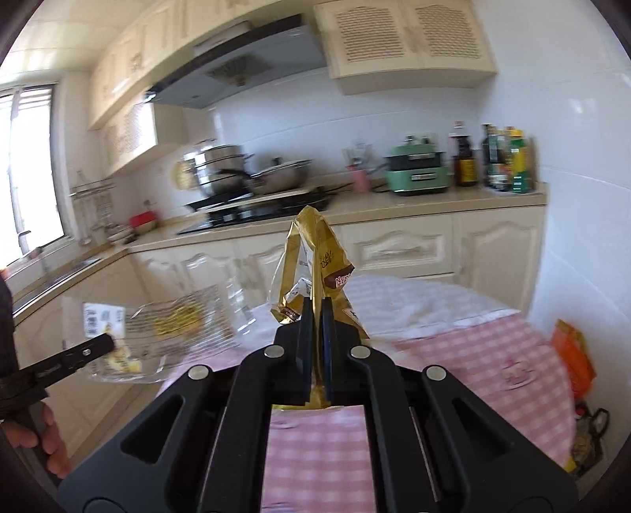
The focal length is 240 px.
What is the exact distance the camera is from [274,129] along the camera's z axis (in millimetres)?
1278

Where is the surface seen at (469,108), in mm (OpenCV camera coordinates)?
(834, -739, 991)

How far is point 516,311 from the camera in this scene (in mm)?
287

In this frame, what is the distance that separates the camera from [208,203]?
3.663ft

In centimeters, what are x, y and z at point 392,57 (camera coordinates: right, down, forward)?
(31.4, -77.5, 76.2)

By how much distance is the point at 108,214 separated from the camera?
1385 millimetres

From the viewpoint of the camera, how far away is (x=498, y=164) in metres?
0.716

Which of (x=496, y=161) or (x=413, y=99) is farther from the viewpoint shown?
(x=413, y=99)

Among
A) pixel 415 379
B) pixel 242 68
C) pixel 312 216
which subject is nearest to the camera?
pixel 415 379

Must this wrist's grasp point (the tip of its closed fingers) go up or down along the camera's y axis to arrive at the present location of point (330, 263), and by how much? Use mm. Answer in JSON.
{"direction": "up", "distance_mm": 26}

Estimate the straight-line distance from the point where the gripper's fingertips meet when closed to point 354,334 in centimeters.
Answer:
4.0

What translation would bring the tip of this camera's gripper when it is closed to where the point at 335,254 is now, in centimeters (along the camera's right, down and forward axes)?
(0.9, -3.0, 0.7)

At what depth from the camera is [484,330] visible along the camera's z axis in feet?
0.930

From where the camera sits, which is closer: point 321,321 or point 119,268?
point 321,321

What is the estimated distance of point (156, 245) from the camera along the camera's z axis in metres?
1.051

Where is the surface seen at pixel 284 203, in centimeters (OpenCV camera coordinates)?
(-15.6, -19.2, 113.6)

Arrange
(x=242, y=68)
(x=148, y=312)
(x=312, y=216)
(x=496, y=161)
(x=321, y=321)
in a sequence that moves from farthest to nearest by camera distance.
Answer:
(x=242, y=68) > (x=496, y=161) > (x=148, y=312) > (x=312, y=216) > (x=321, y=321)

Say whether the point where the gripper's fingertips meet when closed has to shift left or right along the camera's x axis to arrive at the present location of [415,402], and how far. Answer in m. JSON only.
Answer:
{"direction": "right", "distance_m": 0.031}

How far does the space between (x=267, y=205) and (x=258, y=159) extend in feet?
1.500

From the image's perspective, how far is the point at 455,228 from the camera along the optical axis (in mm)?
718

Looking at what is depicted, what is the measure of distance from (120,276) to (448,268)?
1595mm

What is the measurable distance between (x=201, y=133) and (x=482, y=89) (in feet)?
5.595

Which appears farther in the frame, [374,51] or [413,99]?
[413,99]

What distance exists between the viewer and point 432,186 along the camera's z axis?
80.4cm

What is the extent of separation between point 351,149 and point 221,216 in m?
0.760

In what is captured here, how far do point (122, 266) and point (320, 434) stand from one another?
140.2cm

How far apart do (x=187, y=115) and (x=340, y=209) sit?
134.5 cm
